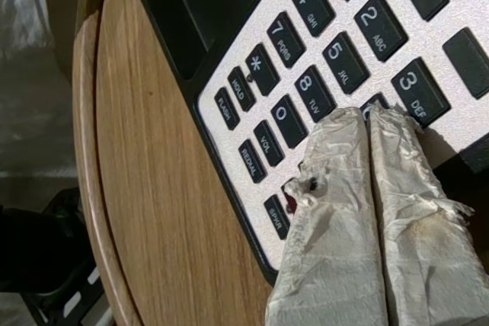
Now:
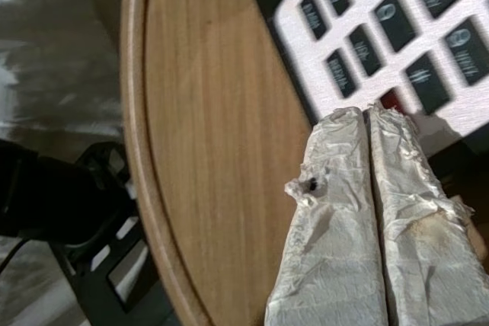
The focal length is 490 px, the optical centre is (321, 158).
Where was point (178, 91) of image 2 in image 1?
[127, 155]
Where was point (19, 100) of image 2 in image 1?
out of view
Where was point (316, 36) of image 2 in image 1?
[230, 127]
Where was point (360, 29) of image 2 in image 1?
[262, 126]
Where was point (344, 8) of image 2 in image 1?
[248, 106]
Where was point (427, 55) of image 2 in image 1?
hidden
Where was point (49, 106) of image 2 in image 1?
[15, 157]
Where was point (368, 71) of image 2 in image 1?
[270, 163]
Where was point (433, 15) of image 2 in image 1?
[315, 122]
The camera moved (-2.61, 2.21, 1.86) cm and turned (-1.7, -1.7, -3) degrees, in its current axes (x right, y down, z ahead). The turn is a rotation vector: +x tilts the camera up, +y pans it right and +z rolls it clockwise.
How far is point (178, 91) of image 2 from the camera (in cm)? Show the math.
Match in image 1: (127, 155)
Lens distortion: small
Corrected for the turn = (127, 155) rotated by (1.7, 1.7, 3) degrees = (144, 131)
Parallax in y = 131 - 91 = 40 px
Pixels from centre = 131 - 158 = -27 px
Depth = (focal length · move down - pixels from centre · move ahead) / parallax = (490 · 2.21 - (-27) · 1.86) / 40 = (1082.9 - (-50.22)) / 40 = 1133.12 / 40 = 28.3 cm
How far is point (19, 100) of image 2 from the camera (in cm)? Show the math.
Match in image 1: out of view, so can't triangulate
Depth ≈ 52.7 cm
